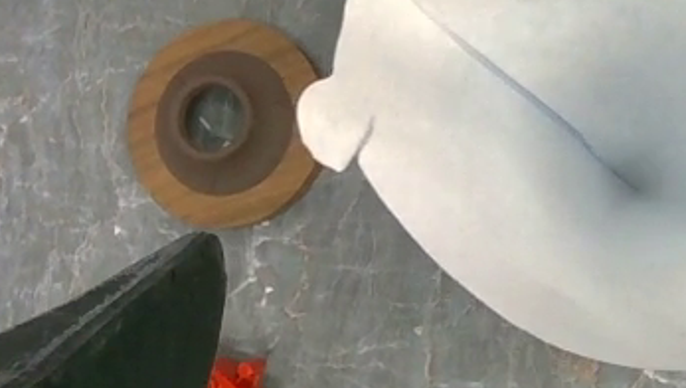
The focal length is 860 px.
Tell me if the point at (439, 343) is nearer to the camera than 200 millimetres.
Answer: No
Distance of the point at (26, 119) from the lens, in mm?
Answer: 462 millimetres
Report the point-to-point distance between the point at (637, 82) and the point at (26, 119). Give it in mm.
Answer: 366 millimetres
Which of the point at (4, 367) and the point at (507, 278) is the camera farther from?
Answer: The point at (507, 278)
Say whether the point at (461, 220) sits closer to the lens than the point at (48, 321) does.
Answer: No
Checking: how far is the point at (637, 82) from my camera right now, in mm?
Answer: 170 millimetres
